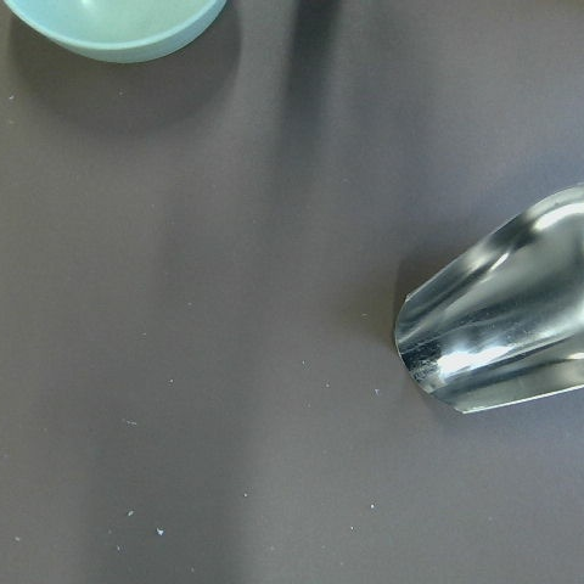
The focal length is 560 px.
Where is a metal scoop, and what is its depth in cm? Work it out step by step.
Position in the image: (539, 313)
Endpoints: (511, 219), (554, 392)
Size in pixels = √((554 - 511)² + (392 - 219)²) = 178 px
Real size ≈ 9.4 cm
Distance = focal length · real size / size in pixels = 560 · 9.4 / 178 = 29.6 cm
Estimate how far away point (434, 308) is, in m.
0.30
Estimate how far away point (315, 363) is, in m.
0.31
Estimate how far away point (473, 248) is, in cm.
29.9
